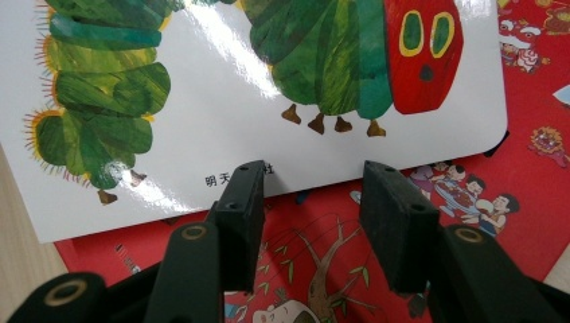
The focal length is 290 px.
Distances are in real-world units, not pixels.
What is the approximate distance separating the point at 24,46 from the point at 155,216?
0.07m

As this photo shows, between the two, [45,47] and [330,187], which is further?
[330,187]

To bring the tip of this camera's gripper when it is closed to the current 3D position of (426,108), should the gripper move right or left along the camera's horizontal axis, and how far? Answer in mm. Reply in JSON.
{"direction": "right", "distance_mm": 37}

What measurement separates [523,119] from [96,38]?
0.16 m

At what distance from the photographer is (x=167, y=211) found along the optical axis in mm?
98

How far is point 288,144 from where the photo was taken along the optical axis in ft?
0.31

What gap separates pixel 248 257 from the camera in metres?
0.07

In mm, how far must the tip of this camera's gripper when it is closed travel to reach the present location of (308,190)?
9

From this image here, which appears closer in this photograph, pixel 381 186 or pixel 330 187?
pixel 381 186

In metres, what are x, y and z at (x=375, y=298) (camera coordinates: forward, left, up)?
(0.098, -0.031, -0.046)

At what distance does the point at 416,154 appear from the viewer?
0.314ft

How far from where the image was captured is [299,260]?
0.11m

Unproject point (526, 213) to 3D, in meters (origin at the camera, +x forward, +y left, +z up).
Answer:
(0.101, -0.084, -0.018)

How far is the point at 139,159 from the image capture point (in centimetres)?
9.5

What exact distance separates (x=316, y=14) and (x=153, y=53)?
0.05 metres

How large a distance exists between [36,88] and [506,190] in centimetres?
16.2

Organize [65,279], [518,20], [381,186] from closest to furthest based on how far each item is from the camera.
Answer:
[65,279]
[381,186]
[518,20]

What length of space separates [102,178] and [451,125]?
11.6 centimetres

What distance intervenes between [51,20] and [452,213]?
0.480 feet

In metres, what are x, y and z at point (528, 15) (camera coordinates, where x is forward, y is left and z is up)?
(0.136, -0.114, 0.068)

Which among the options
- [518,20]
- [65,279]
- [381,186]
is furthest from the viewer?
[518,20]

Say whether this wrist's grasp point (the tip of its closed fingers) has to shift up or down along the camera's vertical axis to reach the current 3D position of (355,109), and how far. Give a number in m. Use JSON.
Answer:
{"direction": "up", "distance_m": 0.023}

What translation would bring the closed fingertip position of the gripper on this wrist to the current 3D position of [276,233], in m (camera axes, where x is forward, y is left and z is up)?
(0.002, 0.012, -0.022)

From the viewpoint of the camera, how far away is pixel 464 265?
0.171ft

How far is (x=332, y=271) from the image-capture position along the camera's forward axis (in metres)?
0.10

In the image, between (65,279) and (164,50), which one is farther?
(164,50)

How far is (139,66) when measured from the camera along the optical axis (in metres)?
0.09
